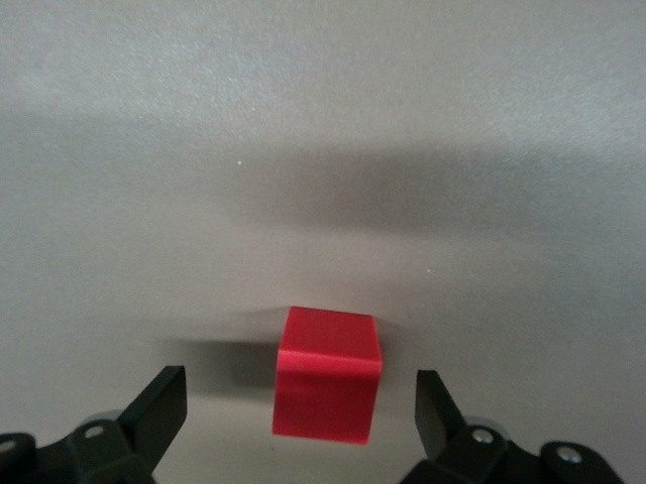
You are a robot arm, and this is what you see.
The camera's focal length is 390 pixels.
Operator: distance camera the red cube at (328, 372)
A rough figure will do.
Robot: 13 centimetres.
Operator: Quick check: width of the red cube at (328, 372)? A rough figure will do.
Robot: 3 centimetres.
